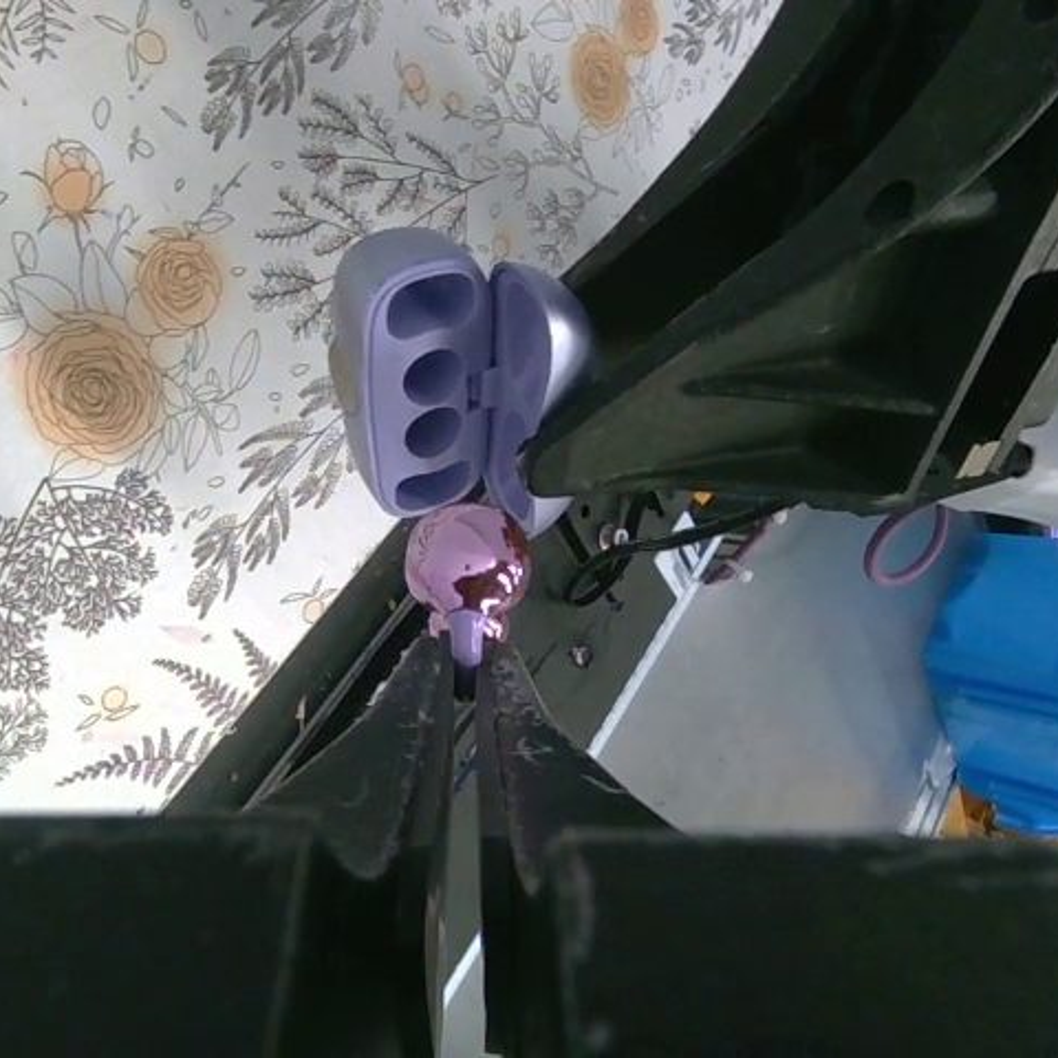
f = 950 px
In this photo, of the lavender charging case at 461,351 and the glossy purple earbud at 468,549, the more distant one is the lavender charging case.
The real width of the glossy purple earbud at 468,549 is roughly 1.7 cm.
